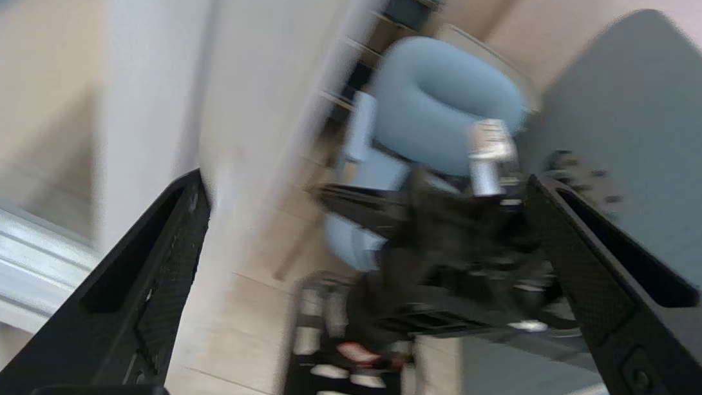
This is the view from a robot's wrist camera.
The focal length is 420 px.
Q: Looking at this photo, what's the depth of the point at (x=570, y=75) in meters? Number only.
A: 1.71
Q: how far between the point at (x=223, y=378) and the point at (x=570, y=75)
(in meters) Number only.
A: 1.69
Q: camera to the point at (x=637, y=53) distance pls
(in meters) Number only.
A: 1.43
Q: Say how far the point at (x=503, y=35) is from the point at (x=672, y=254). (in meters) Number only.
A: 1.09
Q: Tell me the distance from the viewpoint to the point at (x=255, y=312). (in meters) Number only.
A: 1.42
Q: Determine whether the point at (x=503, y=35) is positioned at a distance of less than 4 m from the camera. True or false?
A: True.
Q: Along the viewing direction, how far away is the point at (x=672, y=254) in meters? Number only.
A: 1.04
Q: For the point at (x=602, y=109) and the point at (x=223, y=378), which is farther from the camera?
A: point at (x=602, y=109)
